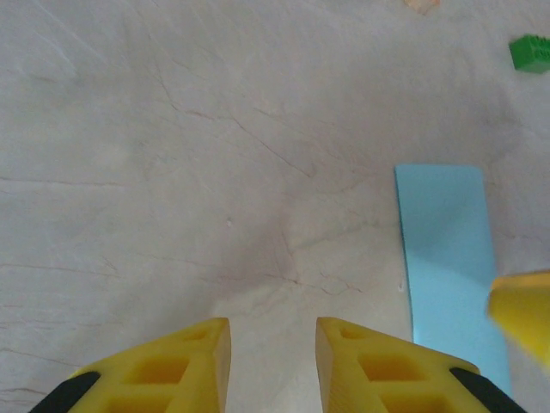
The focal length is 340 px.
[request] How far is the green brick located at column 529, row 51 laterally from where the fingertips are?
[reply] 280 millimetres to the right to line up with the green brick located at column 529, row 51.
[request] Per the end effector's camera, does it need to go up or down to point at the green brick located at column 529, row 51?
[reply] In the picture, up.
[request] Could you work out how far sideways the hand needs to shift to line up with the blue paper located at column 451, row 273?
[reply] That's 143 millimetres to the right.
